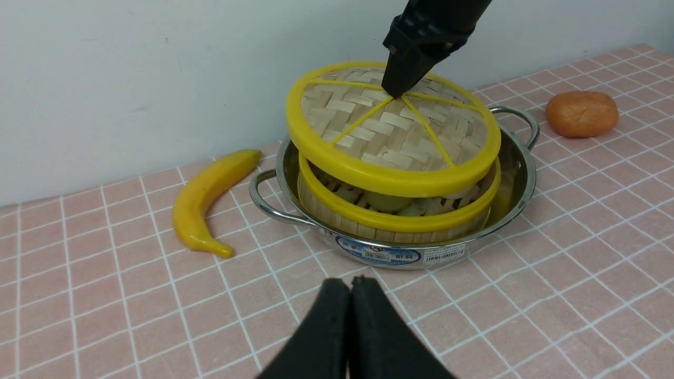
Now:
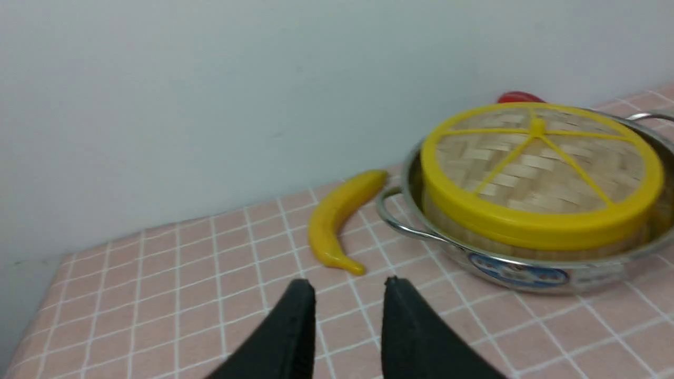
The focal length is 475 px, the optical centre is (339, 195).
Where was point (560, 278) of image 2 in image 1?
[414, 257]
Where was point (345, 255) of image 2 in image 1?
[213, 237]
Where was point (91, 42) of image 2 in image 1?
out of view
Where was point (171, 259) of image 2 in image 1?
[11, 246]
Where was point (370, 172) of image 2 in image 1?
[243, 152]
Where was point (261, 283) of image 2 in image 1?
[119, 270]
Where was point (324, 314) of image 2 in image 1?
[189, 300]
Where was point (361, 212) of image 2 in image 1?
[232, 193]
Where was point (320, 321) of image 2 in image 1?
[184, 307]
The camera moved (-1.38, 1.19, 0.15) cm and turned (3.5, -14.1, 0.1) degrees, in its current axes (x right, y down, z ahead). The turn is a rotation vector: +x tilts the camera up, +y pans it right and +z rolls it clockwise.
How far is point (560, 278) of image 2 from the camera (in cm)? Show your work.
In image 1: (414, 257)
Lens distortion: small
Without the rotation = (414, 257) rotated by (-3.5, 14.1, -0.1) degrees = (543, 292)
Disparity in x = 543 - 560 = -17 px
Pixels from centre = 543 - 339 = 204 px
Depth = (focal length * move right - pixels from centre * move ahead) / disparity = (475 * (-1.38) - 204 * 0.15) / (-17) = (-655.5 - 30.6) / (-17) = -686.1 / (-17) = 40.4 cm
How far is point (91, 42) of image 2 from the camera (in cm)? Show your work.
In image 1: out of view, so can't triangulate
Depth by eye ~ 50.9 cm
